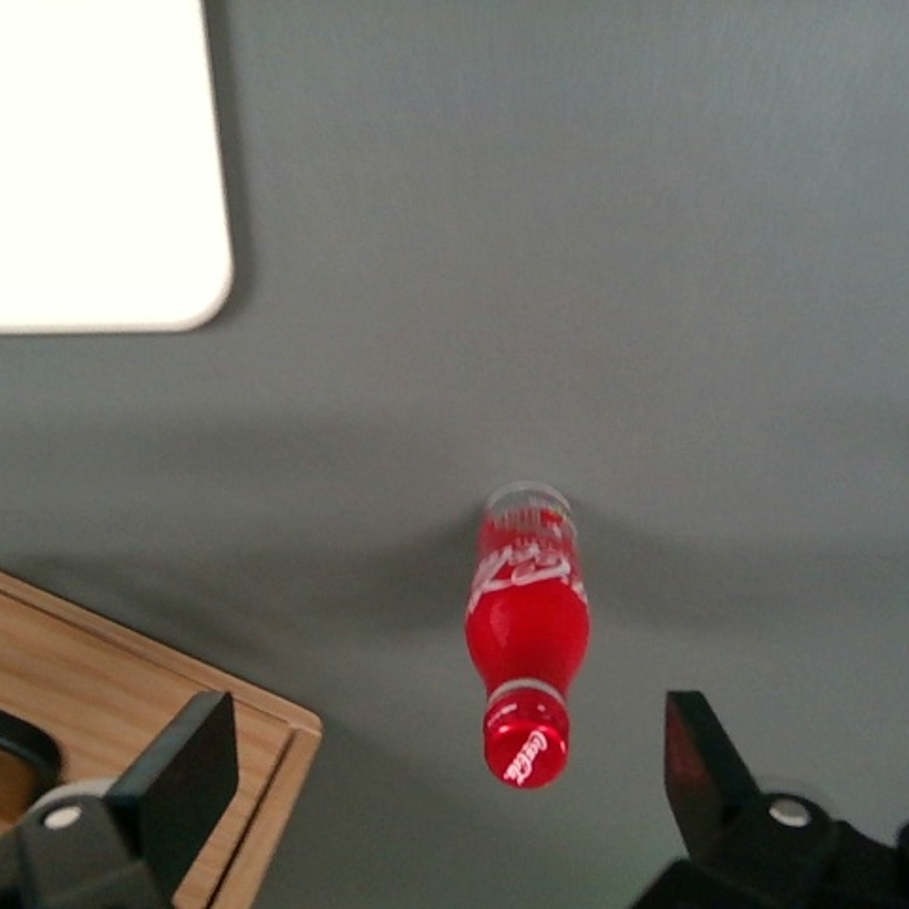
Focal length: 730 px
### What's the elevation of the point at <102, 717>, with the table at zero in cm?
7 centimetres

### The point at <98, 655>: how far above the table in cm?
4 centimetres

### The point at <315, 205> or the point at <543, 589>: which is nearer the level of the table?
The point at <315, 205>

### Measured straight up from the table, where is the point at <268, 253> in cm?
0 centimetres

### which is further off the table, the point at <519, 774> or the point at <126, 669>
The point at <519, 774>

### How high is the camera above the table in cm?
38 centimetres

